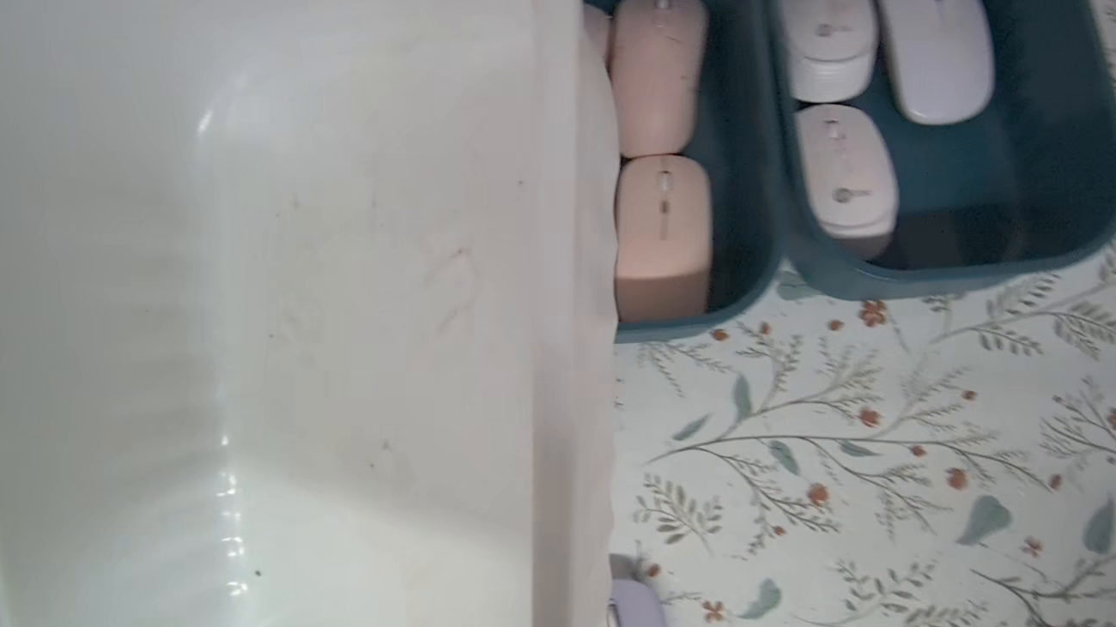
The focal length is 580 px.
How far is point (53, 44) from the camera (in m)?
0.14
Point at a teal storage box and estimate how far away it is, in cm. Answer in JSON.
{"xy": [1013, 185], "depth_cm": 36.1}
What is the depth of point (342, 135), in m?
0.15
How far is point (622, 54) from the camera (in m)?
0.37
